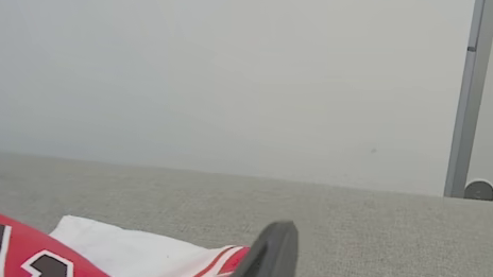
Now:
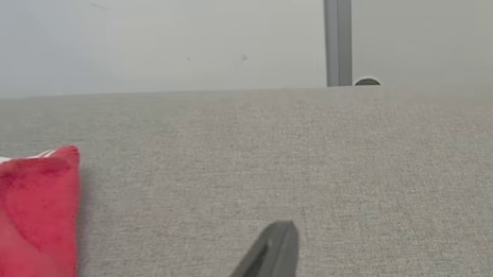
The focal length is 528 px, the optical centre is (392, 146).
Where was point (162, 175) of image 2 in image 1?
out of view
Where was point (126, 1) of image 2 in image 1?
[279, 88]
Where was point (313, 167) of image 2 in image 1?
out of view
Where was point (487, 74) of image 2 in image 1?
out of view
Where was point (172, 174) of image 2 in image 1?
out of view
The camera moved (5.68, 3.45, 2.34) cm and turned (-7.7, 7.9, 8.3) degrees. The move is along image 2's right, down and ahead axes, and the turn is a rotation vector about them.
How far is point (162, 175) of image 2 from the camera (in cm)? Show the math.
In image 1: out of view, so can't triangulate
Depth by eye ≈ 31.8 cm
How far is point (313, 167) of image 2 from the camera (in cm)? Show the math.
In image 1: out of view, so can't triangulate
Depth by eye ≈ 33.8 cm
